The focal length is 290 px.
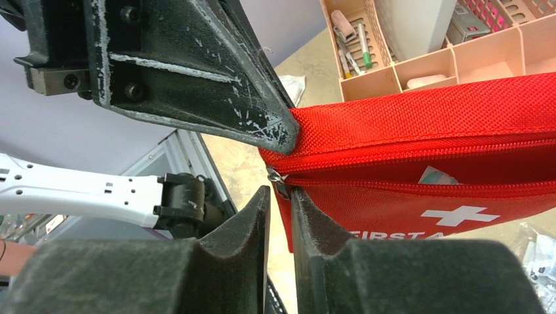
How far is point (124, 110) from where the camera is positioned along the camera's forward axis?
11.6 centimetres

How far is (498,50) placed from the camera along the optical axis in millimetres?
405

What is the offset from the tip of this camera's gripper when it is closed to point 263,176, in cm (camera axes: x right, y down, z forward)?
(-3.6, 1.2, 39.1)

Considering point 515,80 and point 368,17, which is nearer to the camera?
point 515,80

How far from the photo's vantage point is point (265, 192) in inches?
5.10

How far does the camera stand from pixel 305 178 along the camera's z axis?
12.4cm

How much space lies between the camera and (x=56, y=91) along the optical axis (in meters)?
0.107

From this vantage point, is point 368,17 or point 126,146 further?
point 126,146

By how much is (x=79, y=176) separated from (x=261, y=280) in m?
0.370

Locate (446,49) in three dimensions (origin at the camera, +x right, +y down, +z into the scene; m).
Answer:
(0.232, -0.160, 0.400)

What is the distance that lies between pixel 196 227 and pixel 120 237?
0.289 metres

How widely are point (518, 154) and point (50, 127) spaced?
711mm

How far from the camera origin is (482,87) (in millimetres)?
107

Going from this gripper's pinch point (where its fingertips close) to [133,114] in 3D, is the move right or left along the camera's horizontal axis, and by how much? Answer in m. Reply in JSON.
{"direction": "left", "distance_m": 0.060}

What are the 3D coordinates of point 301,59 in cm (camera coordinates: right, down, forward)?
(4.0, -23.2, 64.2)

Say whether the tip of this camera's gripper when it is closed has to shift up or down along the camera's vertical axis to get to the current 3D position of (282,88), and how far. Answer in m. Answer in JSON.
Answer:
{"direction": "up", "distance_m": 0.046}

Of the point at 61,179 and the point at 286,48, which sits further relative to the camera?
the point at 286,48

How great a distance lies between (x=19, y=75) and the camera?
47.1 centimetres

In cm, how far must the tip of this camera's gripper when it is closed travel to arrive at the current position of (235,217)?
5.2

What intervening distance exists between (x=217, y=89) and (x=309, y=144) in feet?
0.141

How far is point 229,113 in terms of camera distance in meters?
0.117

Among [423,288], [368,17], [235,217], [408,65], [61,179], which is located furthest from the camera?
[368,17]

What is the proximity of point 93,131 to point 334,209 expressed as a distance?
635 millimetres

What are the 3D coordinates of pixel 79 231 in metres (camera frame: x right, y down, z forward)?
(-0.491, 0.167, 0.676)

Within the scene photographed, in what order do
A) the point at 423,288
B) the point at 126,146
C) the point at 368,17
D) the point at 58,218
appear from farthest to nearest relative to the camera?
the point at 58,218, the point at 126,146, the point at 368,17, the point at 423,288

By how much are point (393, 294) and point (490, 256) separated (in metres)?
0.013

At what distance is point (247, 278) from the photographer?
0.199ft
